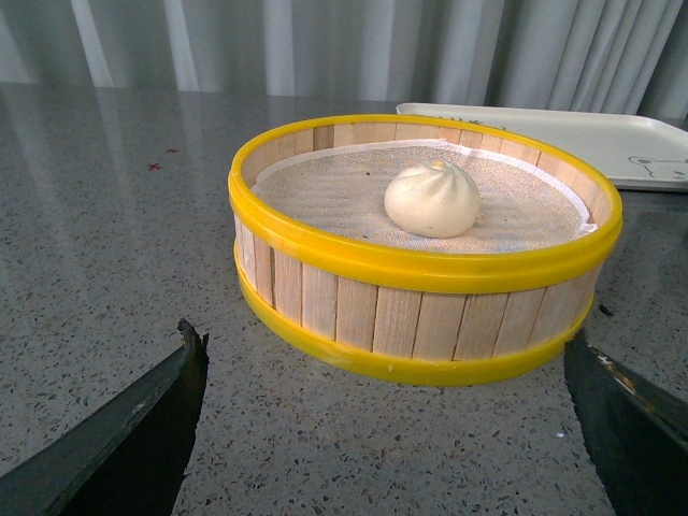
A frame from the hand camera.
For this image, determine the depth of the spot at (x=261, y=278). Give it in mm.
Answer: 210 millimeters.
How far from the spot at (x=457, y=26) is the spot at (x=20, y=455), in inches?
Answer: 28.7 inches.
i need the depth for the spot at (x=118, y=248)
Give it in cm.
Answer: 28.2 centimeters.
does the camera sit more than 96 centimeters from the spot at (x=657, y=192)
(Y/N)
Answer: N.
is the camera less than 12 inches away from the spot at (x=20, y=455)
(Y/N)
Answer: Y.
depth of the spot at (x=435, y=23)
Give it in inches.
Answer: 26.6 inches.
